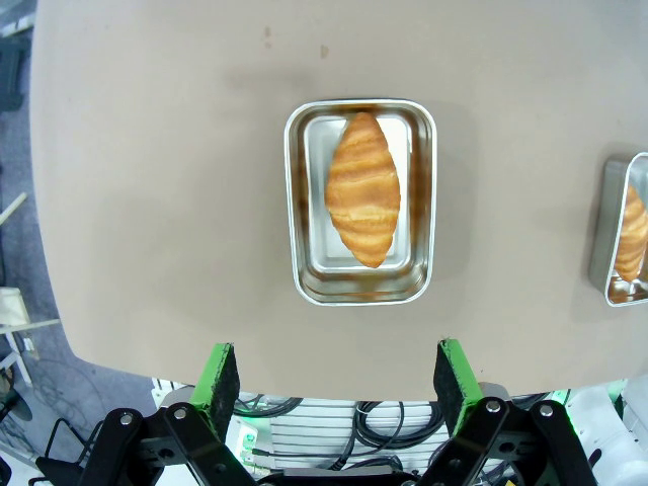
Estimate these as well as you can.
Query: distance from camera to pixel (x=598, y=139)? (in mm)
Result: 323mm
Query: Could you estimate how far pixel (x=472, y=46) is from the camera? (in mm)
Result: 302mm
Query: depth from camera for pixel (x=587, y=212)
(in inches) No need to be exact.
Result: 14in
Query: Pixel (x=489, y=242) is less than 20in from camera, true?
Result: yes
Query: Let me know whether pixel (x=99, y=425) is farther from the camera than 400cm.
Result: no
